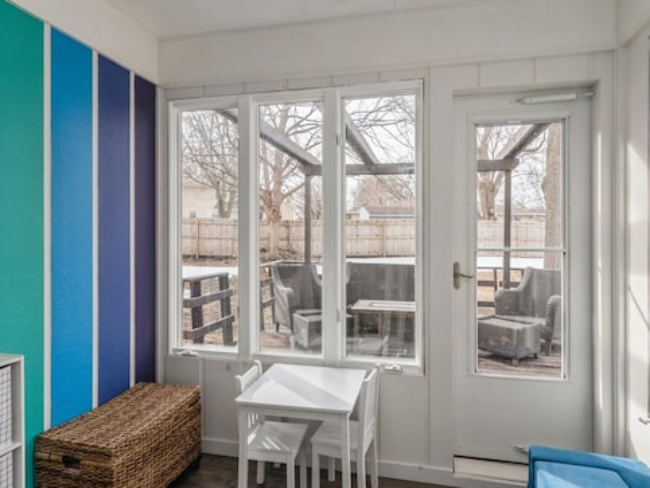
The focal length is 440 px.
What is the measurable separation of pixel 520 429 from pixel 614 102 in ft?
6.28

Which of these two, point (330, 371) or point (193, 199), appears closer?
point (330, 371)

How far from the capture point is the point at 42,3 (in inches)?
86.7

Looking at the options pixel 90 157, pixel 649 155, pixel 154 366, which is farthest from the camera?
pixel 154 366

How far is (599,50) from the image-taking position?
2.41 meters

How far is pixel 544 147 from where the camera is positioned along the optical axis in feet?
8.61

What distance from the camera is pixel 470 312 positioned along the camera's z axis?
105 inches

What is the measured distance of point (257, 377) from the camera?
2460 mm

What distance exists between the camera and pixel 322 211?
280 cm

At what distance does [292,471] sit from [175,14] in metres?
2.68

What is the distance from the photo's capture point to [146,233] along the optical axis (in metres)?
2.93

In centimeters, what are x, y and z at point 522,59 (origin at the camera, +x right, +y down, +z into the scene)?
(111, -103, 252)

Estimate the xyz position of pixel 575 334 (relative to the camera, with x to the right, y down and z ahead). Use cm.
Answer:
(146, 53, 251)

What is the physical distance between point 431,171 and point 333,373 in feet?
4.28

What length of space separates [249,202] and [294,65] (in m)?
0.89

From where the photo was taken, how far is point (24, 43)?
2.13 m

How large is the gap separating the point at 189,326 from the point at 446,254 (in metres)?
1.80

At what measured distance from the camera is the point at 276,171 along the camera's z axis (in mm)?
2914

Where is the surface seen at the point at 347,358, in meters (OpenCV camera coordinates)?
(0.15, 0.73, 2.74)

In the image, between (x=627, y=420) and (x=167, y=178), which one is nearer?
(x=627, y=420)

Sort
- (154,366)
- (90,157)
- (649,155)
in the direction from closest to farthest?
1. (649,155)
2. (90,157)
3. (154,366)

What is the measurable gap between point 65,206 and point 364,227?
1653 mm
